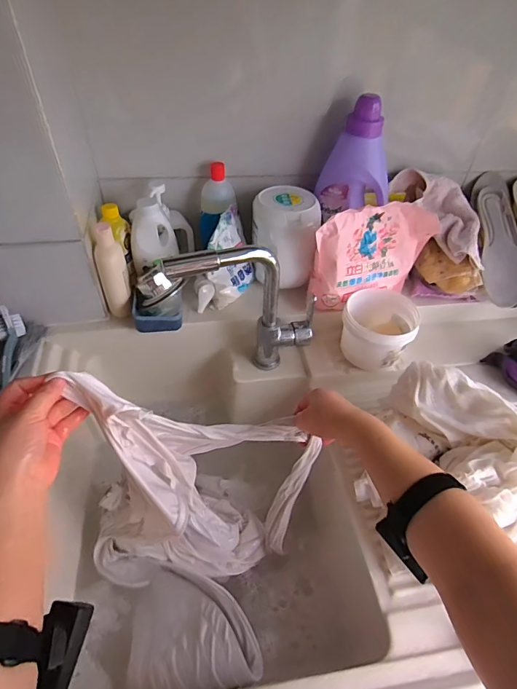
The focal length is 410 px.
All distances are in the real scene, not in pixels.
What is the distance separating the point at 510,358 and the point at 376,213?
0.350 m

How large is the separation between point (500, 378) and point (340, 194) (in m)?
0.431

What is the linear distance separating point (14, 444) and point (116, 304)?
0.369 meters

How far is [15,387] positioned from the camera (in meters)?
0.414

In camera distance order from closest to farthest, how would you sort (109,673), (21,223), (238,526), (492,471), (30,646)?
1. (30,646)
2. (492,471)
3. (109,673)
4. (21,223)
5. (238,526)

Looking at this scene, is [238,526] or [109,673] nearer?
[109,673]

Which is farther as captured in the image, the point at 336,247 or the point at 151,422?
the point at 336,247

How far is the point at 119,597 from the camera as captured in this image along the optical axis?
60.7 centimetres

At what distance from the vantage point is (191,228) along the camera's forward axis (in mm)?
814

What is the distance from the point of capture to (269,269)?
23.89 inches

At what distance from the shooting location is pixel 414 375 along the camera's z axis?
0.597m

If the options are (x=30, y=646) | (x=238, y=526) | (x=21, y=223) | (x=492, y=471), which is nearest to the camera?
(x=30, y=646)

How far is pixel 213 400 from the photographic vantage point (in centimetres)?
81.3

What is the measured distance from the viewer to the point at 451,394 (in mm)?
557

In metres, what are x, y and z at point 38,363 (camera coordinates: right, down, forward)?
(-0.360, 0.030, 0.672)

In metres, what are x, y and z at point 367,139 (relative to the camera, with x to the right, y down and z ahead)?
(0.185, -0.348, 0.699)

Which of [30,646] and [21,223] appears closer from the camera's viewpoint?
[30,646]

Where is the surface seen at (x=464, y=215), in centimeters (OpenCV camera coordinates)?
(40.2, -25.1, 80.4)

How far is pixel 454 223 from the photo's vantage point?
2.611 ft

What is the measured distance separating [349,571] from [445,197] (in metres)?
0.710

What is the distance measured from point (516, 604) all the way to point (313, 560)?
39.6 cm

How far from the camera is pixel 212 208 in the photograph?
77.4 centimetres

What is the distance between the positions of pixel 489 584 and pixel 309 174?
0.706 metres
